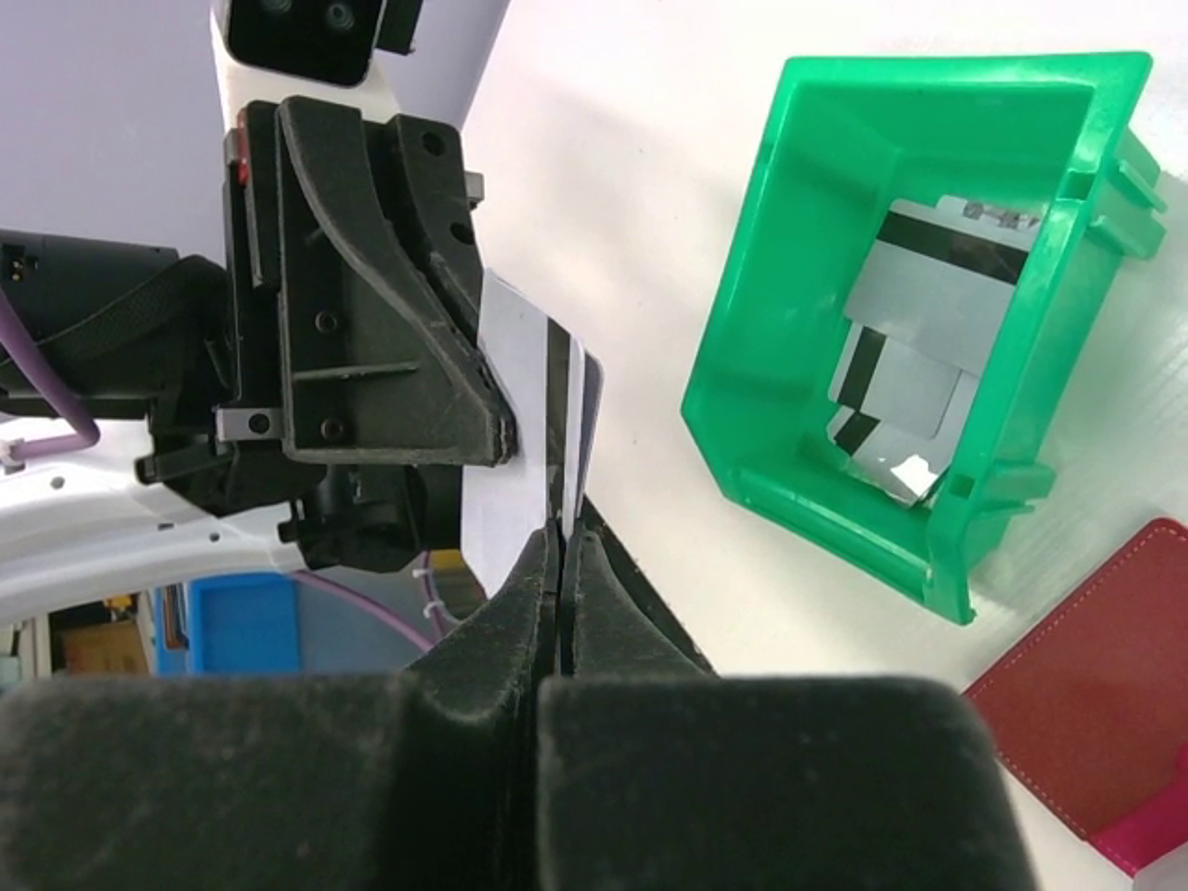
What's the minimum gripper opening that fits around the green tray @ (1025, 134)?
129 mm
